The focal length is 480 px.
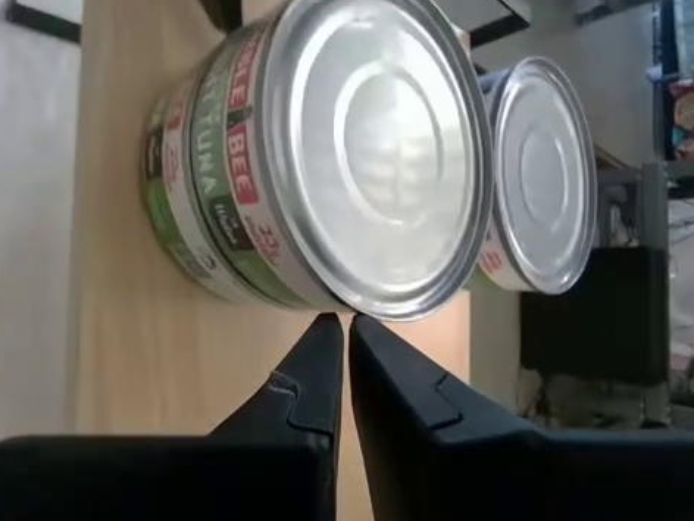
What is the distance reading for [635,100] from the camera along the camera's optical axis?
391.3 cm

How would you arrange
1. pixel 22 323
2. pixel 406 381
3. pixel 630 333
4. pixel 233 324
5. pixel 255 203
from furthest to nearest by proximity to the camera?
1. pixel 630 333
2. pixel 22 323
3. pixel 233 324
4. pixel 255 203
5. pixel 406 381

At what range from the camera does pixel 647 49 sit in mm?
4126

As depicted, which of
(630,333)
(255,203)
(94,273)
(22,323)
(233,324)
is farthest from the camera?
(630,333)

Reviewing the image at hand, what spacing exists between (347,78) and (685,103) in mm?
4714

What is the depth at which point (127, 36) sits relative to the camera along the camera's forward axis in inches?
5.29

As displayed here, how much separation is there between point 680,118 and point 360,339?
4.720 m

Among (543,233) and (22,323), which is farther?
(22,323)

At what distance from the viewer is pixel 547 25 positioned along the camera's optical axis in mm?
2817

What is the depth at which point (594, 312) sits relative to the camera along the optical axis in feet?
7.313

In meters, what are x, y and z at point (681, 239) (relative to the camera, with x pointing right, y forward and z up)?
(1.657, 2.503, 0.107)

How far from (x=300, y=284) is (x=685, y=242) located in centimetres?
292.9

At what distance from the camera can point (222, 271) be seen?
0.126 metres

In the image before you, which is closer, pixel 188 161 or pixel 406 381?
pixel 406 381

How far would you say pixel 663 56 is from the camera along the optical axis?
13.195 ft

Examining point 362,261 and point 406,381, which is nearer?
point 406,381

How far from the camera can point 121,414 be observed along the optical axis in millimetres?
132

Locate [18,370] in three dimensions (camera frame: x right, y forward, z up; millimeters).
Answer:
(-173, 236, -58)

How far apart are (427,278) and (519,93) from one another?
0.090 metres

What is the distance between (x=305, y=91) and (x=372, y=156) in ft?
0.077

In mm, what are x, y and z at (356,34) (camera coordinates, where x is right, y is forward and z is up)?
(2, 112, 53)

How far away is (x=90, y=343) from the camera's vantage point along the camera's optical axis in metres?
0.127

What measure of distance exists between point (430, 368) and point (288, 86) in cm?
6.2
